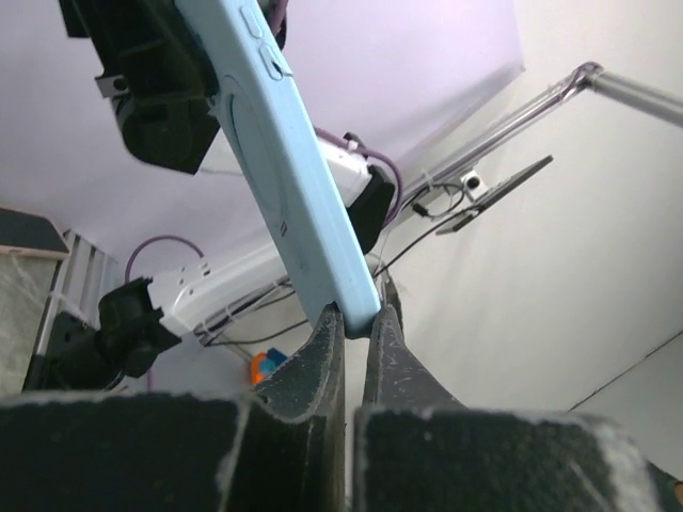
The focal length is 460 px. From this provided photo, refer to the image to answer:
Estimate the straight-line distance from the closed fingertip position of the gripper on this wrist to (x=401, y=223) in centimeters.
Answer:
77.0

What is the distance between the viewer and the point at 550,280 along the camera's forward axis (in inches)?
62.03

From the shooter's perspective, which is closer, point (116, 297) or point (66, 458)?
point (66, 458)

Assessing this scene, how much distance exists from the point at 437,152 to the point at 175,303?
647mm

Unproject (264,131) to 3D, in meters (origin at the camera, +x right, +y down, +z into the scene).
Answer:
(-0.024, -0.040, 0.151)

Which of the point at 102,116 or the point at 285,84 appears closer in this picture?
the point at 285,84

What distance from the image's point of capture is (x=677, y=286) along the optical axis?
78.20 inches

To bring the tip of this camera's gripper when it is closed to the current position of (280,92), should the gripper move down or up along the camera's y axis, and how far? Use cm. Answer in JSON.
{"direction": "up", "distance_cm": 6.8}

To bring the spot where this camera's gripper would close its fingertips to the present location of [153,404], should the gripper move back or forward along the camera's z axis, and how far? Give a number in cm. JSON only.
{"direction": "back", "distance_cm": 11.4}

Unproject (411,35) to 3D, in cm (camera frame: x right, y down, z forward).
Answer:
(12.4, -38.8, 80.3)

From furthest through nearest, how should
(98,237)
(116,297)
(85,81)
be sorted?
1. (98,237)
2. (85,81)
3. (116,297)

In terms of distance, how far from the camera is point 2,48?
60.5 centimetres

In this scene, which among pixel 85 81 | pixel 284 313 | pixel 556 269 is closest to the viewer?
pixel 85 81

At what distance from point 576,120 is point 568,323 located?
0.964 meters

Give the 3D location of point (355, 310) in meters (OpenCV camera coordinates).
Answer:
(0.005, 0.016, 0.134)

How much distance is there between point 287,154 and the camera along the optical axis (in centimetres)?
14.1

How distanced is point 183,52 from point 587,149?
4.357ft

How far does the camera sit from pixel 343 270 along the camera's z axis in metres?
0.137

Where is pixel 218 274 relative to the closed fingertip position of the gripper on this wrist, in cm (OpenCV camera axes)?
(-14.5, 0.3, 38.5)

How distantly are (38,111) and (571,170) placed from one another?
123.8 centimetres

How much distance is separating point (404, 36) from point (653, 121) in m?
0.936

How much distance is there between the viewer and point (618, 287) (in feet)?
5.863

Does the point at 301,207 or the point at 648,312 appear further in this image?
the point at 648,312

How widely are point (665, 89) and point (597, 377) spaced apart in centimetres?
159.1

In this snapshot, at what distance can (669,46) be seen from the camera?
43.08 inches

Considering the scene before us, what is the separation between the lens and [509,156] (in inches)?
45.20

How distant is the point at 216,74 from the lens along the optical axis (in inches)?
6.90
